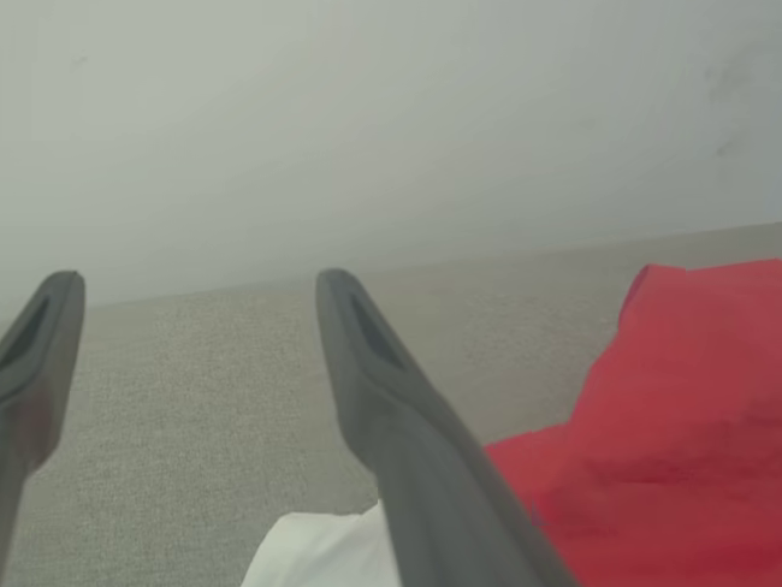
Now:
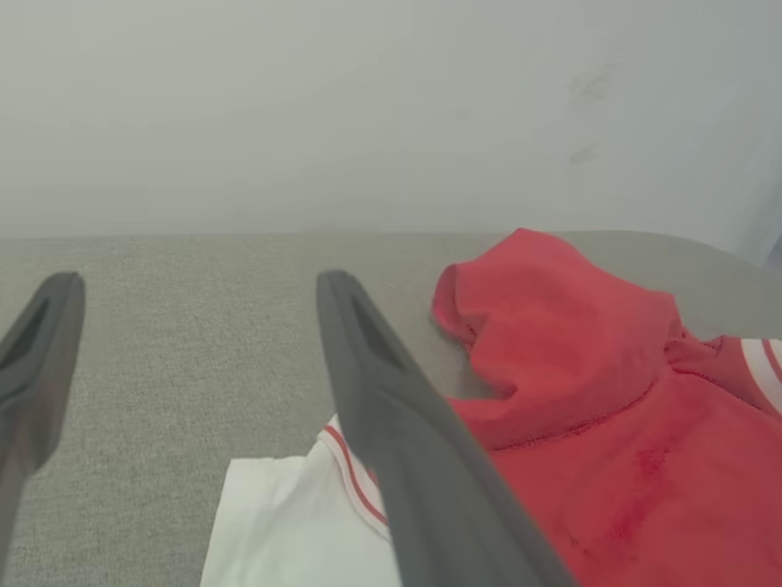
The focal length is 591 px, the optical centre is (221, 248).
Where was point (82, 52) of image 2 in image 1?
[204, 115]
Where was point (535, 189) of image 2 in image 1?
[684, 183]
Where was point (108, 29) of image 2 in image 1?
[226, 90]
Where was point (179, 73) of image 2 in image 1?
[295, 120]
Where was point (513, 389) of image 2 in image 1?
[692, 409]
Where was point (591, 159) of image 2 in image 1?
[743, 143]
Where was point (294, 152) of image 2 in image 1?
[415, 178]
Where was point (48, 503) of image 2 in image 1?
[246, 542]
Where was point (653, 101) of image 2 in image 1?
out of view
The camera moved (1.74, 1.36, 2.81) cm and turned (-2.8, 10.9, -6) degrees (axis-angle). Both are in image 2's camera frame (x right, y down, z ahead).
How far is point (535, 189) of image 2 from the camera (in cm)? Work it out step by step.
In image 1: (684, 183)
Lens distortion: too large to triangulate
Estimated depth ≈ 79.9 cm
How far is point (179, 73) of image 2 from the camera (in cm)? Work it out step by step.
In image 1: (295, 120)
Lens distortion: small
With the camera's turn undone = (295, 120) rotated by (2.8, -10.9, 6) degrees = (197, 93)
Shift in y = 93 - 73 = 20 px
Pixels from centre = 93 - 248 = -155 px
Depth = (focal length × move down - pixels from centre × move ahead) / shift = (591 × 1.36 - (-155) × 2.81) / 20 = (803.76 - (-435.55)) / 20 = 1239.31 / 20 = 62.0 cm
